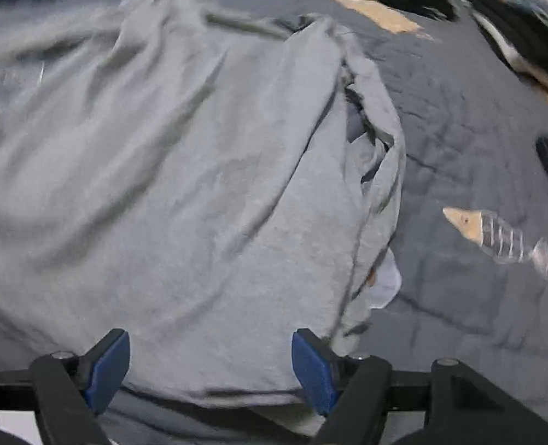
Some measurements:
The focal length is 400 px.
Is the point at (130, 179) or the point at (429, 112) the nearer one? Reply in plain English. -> Of the point at (429, 112) and the point at (130, 179), the one nearer the lens is the point at (130, 179).
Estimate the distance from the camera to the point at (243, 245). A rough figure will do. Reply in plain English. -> From where the picture was taken, the point at (243, 245) is about 10 inches away.
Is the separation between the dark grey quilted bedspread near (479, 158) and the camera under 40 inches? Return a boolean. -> True
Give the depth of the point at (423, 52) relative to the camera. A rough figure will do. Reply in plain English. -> The distance between the lens and the point at (423, 52) is 27 inches.
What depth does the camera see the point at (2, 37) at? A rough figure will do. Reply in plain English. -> The camera is separated from the point at (2, 37) by 16 inches.
